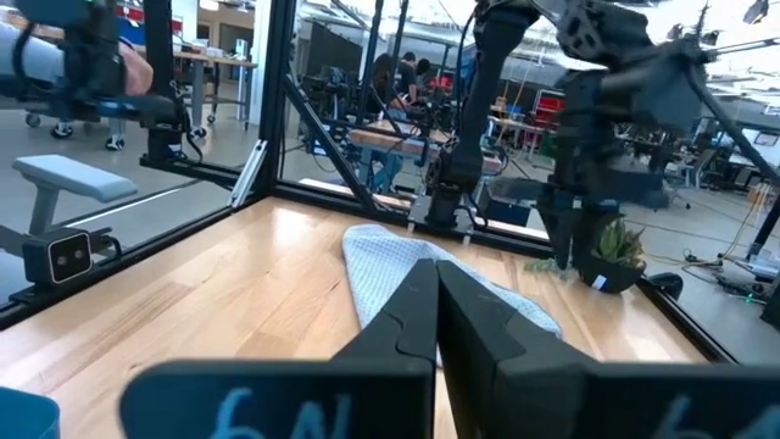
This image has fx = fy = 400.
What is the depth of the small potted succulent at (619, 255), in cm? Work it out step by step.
True size ~ 11.4 cm
Opposite edges: (595, 287), (638, 232)
Apparent size = sqrt((638 - 595)**2 + (287 - 232)**2) = 70 px
Distance = focal length * true size / apparent size = 400 * 11.4 / 70 = 65.1 cm
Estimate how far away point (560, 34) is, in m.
0.432
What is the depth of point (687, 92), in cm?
35.2
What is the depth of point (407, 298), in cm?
8.3
